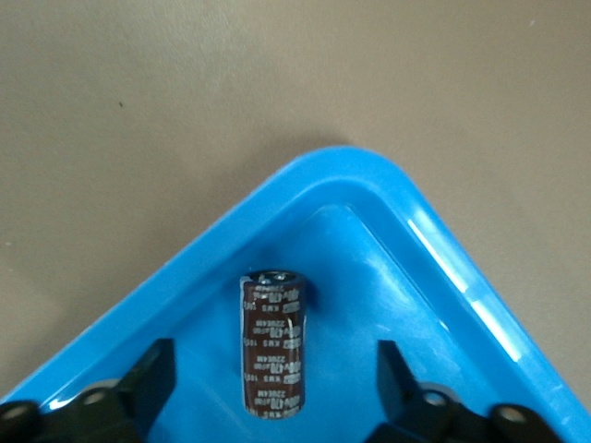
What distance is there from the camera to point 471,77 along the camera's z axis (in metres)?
0.165

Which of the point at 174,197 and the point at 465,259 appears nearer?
the point at 465,259

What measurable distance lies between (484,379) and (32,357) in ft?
0.765

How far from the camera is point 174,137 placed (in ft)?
0.556

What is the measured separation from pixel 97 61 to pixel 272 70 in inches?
3.23

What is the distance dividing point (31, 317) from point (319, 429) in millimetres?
159

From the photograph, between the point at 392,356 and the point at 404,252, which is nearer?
the point at 392,356

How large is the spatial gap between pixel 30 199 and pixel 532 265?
0.250 metres

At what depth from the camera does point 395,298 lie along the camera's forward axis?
0.177 meters

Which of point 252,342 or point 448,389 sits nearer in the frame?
point 252,342

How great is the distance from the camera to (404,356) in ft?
0.592

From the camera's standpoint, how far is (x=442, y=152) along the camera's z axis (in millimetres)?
170

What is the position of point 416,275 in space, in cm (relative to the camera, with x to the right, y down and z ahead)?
(5.5, 2.3, 16.7)

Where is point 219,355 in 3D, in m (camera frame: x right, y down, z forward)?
(-0.040, 0.066, 0.181)

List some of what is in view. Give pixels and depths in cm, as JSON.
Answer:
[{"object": "electrolytic capacitor", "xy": [274, 346], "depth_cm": 15.3}]

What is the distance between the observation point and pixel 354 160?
0.453 ft

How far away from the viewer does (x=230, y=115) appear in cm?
16.8

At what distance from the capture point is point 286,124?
168 mm
